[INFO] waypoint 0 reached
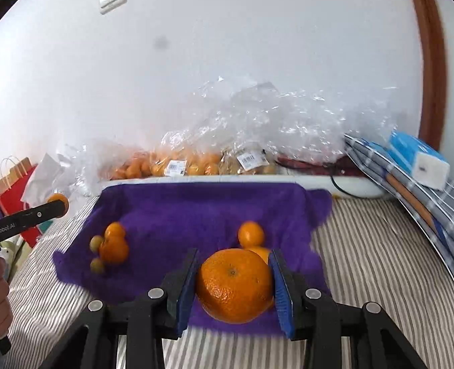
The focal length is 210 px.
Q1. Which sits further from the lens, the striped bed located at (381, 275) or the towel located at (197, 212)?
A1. The towel.

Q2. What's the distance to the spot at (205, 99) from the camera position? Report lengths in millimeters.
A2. Approx. 442 millimeters.

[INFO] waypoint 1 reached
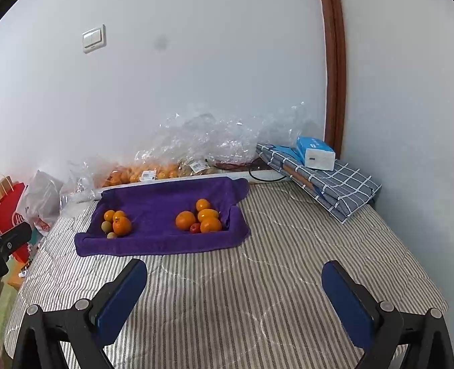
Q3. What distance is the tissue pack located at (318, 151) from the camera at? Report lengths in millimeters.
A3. Approx. 511 millimeters.

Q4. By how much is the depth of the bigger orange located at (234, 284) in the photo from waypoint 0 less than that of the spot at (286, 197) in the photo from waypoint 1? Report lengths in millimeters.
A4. 410 millimeters.

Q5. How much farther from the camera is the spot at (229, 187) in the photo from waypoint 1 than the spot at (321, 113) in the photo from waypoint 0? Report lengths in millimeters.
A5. 126 millimeters.

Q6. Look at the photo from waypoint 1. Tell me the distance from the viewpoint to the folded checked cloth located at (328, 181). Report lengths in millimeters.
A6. Approx. 449 millimeters.

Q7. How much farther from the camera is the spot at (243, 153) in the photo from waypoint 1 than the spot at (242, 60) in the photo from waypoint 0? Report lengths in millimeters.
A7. 189 millimeters.

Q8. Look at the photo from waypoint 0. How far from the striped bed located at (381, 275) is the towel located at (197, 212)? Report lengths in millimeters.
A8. Approx. 279 millimeters.

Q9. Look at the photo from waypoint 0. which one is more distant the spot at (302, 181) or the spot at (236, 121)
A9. The spot at (236, 121).

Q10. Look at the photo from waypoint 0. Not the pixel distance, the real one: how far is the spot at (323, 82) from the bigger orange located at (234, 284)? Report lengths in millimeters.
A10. Approx. 453 millimeters.

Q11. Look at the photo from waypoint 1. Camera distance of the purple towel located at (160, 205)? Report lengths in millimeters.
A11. Approx. 494 millimeters.

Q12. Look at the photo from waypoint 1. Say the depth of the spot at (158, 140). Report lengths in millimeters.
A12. Approx. 641 millimeters.

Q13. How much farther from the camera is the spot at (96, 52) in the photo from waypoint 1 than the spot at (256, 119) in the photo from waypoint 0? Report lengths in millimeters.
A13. 73 millimeters.

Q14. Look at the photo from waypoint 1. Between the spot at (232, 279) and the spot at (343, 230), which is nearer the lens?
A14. The spot at (232, 279).

